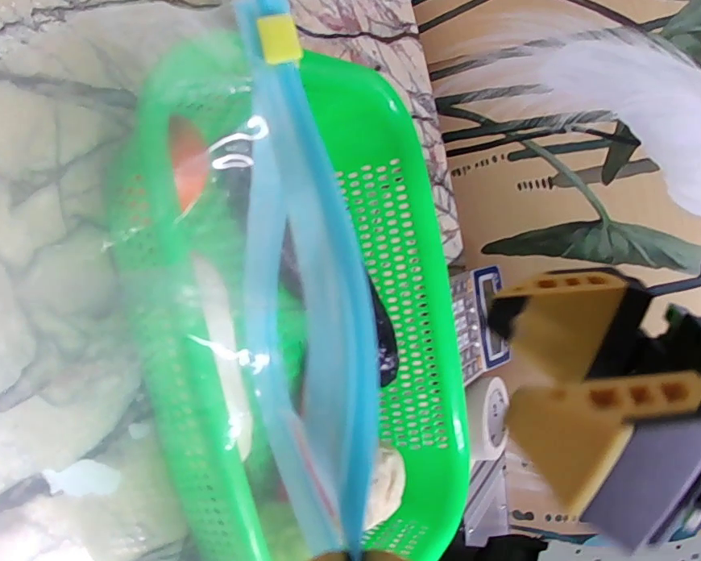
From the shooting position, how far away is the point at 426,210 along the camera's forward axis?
41.2cm

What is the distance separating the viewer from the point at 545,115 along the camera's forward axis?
0.711m

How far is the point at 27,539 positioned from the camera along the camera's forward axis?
0.212m

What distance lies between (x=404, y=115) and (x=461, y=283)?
0.312 m

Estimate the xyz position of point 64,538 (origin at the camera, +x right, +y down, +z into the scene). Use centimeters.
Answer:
(-15.4, 13.5, 23.1)

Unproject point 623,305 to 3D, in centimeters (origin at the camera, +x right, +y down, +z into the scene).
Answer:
(11.6, 0.9, 20.7)

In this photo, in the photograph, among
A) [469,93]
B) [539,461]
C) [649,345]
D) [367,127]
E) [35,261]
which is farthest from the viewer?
[469,93]

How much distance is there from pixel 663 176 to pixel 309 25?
0.508 meters

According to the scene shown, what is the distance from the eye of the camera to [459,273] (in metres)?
0.730

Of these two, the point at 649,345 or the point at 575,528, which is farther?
the point at 575,528

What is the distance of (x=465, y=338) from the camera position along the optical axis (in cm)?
66.2

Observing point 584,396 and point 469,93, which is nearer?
point 584,396

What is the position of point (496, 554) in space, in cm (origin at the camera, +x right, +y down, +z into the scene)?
(15.3, 28.5, 49.6)

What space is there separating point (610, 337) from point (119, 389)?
25.5 centimetres

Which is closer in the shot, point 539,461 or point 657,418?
point 657,418

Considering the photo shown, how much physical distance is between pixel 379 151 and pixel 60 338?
0.268 m

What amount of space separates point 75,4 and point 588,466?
0.354 m

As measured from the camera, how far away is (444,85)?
779 mm

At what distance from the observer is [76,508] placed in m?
0.242

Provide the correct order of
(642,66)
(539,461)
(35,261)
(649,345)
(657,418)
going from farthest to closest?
(642,66) > (35,261) > (649,345) > (539,461) > (657,418)

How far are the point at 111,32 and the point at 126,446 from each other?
0.839ft

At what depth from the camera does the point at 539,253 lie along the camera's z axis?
29.74 inches

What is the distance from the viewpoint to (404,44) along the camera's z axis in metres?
0.672
